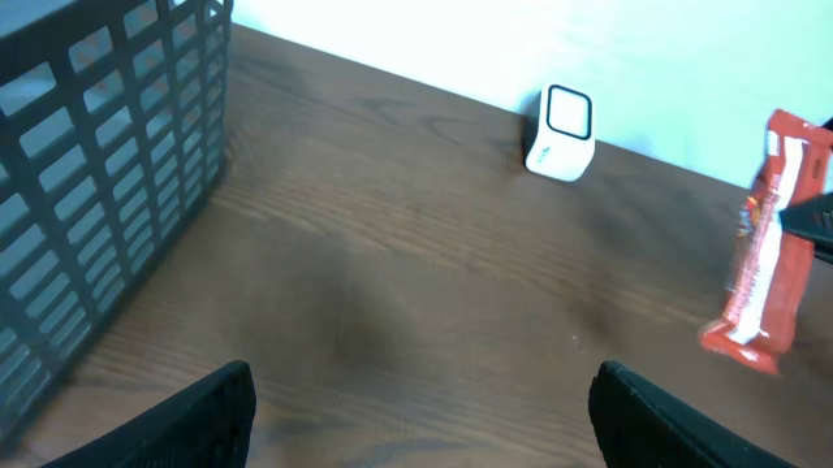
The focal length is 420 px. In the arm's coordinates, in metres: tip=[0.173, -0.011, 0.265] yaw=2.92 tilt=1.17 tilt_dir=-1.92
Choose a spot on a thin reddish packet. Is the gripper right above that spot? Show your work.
Thin reddish packet: at (750, 333)
Spot straight below the gripper: below the picture
Error right in the picture ≈ 0.255 m
Error up in the picture ≈ 0.092 m
Picture right, in the arm's axes = (cos(yaw), sin(yaw)) = (cos(2.92), sin(2.92)) = (-0.976, 0.220)
Picture up, in the arm's axes = (-sin(yaw), cos(yaw)) = (-0.220, -0.976)
Move = error right * picture right + error up * picture up = 0.255 * (-0.976, 0.220) + 0.092 * (-0.220, -0.976) = (-0.269, -0.034) m
Target = tip + move = (0.173, -0.011) + (-0.269, -0.034) = (-0.096, -0.045) m
Length of the move = sqrt((-0.269)^2 + (-0.034)^2) = 0.271 m
Lined up (within 0.02 m)? 0.271 >= 0.02, so no
